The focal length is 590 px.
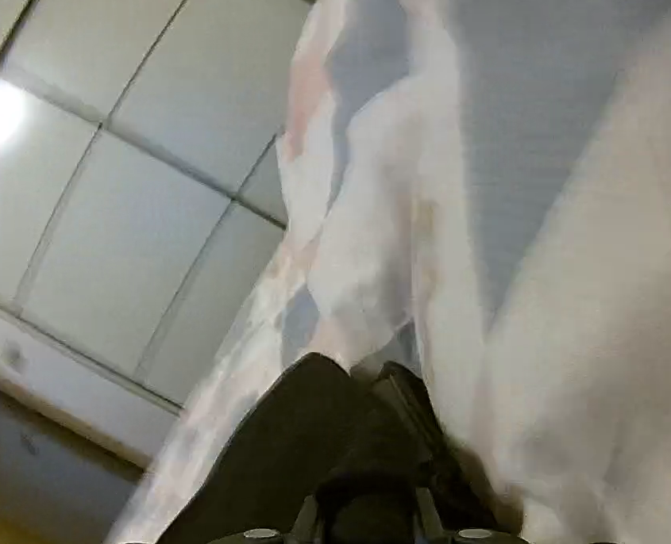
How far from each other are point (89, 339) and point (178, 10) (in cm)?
136.2

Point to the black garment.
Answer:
(321, 426)

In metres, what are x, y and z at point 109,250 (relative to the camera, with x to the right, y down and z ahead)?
(-0.897, -0.111, 2.247)

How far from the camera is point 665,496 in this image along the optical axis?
0.251 feet

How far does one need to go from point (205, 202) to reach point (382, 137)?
2006mm

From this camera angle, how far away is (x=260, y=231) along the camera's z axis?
2.266 meters

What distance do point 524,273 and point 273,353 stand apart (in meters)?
0.614

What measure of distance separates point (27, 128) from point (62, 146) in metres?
0.190

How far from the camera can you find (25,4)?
2081 mm

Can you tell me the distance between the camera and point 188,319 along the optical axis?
2305mm

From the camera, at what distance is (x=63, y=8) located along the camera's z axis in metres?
2.094

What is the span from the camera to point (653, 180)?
3.54 inches

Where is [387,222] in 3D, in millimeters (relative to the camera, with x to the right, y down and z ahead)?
(25, -25, 291)

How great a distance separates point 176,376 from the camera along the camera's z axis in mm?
2340

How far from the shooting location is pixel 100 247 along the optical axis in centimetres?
224.1

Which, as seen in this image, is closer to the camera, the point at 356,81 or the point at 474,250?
the point at 474,250

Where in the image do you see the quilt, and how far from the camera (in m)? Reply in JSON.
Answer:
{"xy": [662, 235], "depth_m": 0.087}

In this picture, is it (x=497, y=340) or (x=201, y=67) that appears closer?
(x=497, y=340)

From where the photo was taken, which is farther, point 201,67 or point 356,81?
point 201,67
